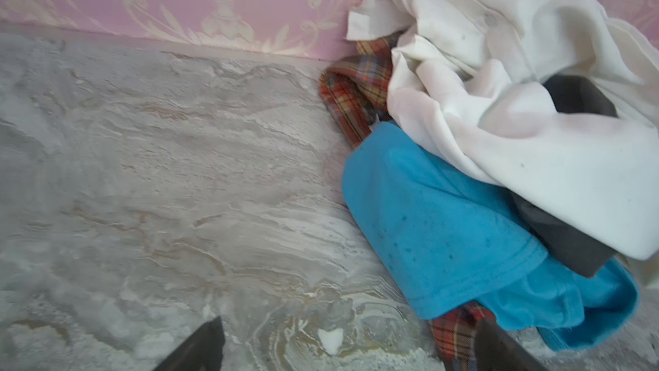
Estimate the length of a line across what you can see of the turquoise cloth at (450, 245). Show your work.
Real size ≈ 26.9 cm
Edge pixels: (343, 176), (599, 342)
Apparent size = √((599 - 343)² + (342 - 176)²) = 305 px
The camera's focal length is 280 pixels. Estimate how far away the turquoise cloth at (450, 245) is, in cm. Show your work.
Depth = focal length · real size / apparent size = 280 · 26.9 / 305 = 24.7 cm
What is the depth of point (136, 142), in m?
0.276
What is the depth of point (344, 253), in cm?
27.0
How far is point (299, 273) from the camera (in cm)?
25.1
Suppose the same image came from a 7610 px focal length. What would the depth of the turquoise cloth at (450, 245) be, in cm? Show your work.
Depth = focal length · real size / apparent size = 7610 · 26.9 / 305 = 671.2 cm
